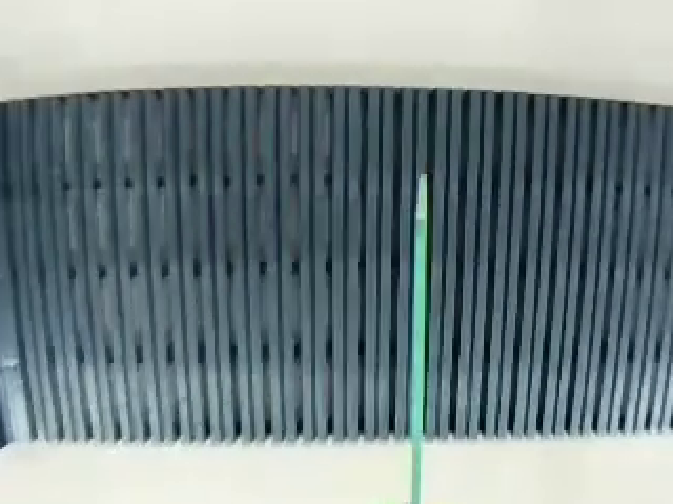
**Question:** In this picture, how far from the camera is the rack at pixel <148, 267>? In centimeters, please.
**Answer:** 35.9 cm, roughly.

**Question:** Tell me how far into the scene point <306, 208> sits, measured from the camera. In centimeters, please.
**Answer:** 35.4 cm.

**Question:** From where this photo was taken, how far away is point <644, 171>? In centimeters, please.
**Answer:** Somewhere near 35.4 cm.

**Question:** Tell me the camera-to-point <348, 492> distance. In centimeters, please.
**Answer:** 40.4 cm from the camera.

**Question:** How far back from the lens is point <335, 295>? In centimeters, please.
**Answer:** I'd estimate 36.2 cm.

